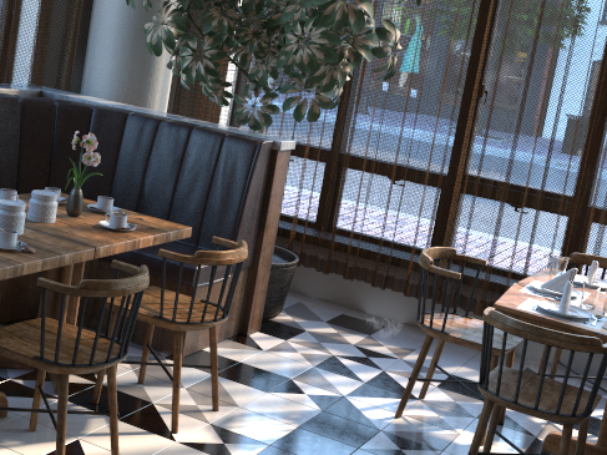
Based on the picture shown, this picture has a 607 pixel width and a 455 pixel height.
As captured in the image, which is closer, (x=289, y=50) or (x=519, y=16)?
(x=289, y=50)

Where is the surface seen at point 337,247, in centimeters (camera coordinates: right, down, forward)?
(22, 13, 739)

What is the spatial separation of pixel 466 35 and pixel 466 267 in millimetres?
1442

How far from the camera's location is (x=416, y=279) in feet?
24.0

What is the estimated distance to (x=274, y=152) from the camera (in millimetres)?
6242

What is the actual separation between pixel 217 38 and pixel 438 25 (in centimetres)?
148

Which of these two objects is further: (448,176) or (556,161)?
(448,176)

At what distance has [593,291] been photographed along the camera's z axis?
5.13 meters

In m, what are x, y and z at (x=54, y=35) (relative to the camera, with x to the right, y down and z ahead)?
(-1.61, -1.24, 7.00)

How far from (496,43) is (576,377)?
203cm

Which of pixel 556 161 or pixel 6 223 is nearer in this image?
pixel 6 223

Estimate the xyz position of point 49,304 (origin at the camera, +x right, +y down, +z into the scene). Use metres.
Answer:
(-1.21, 0.37, 5.19)

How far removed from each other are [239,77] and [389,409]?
9.13 ft

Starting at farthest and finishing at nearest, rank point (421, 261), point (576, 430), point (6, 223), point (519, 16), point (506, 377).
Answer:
point (519, 16) → point (576, 430) → point (421, 261) → point (506, 377) → point (6, 223)

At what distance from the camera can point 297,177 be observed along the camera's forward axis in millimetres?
7445

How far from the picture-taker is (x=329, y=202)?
23.9ft

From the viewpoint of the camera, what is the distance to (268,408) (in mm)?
5350

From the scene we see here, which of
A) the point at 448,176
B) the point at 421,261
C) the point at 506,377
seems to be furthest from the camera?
the point at 448,176

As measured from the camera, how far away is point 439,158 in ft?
22.9

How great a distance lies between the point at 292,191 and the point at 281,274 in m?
0.88

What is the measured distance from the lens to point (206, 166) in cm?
617

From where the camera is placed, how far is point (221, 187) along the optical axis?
612 centimetres

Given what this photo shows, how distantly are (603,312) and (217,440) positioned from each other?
1807mm
